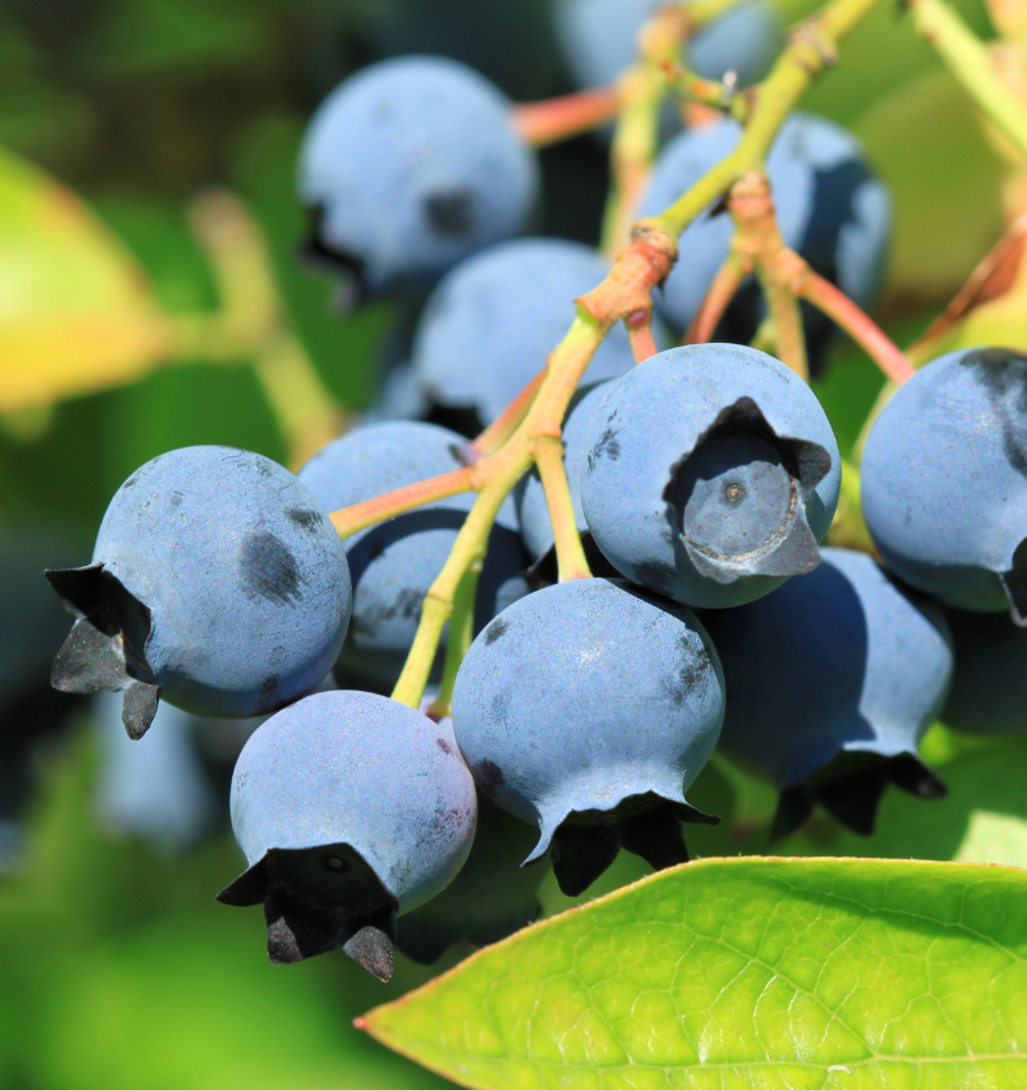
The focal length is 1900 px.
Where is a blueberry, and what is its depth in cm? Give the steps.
Pixel: (592, 722)
Edges: (571, 582), (607, 866)
Apparent span = sqrt((607 - 571)^2 + (866 - 582)^2) = 286 px
True span ≈ 1.6 cm
Depth = focal length * true span / apparent span = 1900 * 1.6 / 286 = 10.6 cm
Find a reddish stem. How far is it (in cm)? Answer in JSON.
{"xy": [403, 501], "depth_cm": 11.5}
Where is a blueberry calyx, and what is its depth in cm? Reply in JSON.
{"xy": [746, 498], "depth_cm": 10.3}
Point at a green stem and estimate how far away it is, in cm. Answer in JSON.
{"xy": [458, 638], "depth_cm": 11.5}
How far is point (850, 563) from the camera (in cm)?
12.0
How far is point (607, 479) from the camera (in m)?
0.104
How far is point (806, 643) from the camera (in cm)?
11.6
